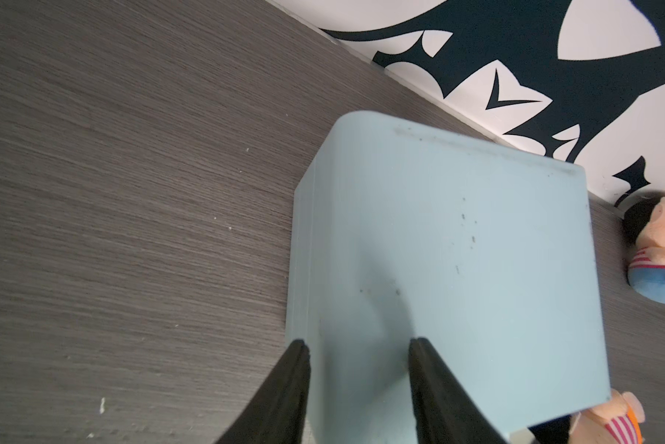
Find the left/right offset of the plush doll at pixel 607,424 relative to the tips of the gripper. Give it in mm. Right 293 millimeters
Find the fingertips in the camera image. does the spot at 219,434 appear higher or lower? Lower
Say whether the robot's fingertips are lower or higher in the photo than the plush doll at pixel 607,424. Higher
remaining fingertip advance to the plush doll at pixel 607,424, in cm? 8.9 centimeters
